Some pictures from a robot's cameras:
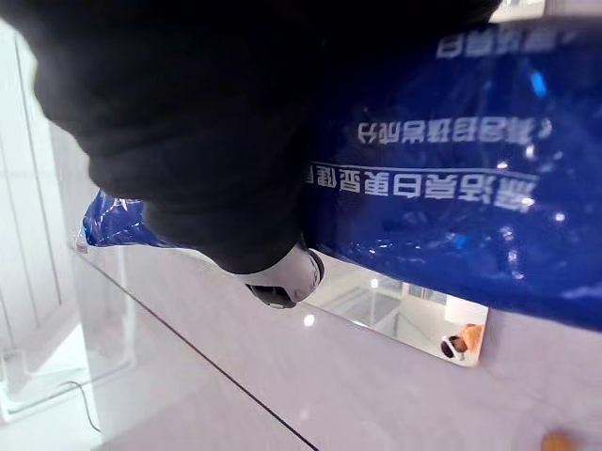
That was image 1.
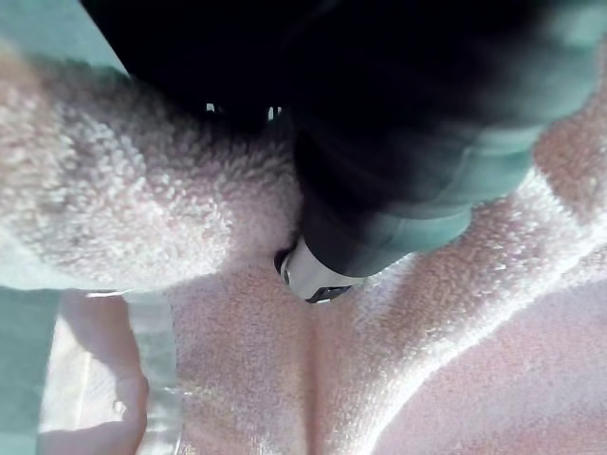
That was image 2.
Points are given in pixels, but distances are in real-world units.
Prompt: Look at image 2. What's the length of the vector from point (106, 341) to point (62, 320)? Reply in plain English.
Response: Somewhere around 1.0 inches.

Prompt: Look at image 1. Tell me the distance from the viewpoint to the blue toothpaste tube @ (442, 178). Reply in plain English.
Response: Depth: 2.3 inches.

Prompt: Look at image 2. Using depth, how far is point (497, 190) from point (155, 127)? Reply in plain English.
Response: That's roughly 3.9 inches.

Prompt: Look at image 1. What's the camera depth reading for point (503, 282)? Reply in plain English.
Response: Approximately 2.2 inches.

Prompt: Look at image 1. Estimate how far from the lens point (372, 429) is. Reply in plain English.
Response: 11.4 inches or so.

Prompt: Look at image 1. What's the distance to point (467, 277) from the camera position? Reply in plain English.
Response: It's 2.4 inches away.

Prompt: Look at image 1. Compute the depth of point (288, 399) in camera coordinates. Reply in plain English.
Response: Estimated at 14.5 inches.

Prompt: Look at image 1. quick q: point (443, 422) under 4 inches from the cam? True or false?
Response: false

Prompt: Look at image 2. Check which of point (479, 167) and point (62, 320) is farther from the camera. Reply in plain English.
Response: It's point (62, 320).

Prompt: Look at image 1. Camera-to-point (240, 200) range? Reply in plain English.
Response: I'd estimate 2.4 inches.

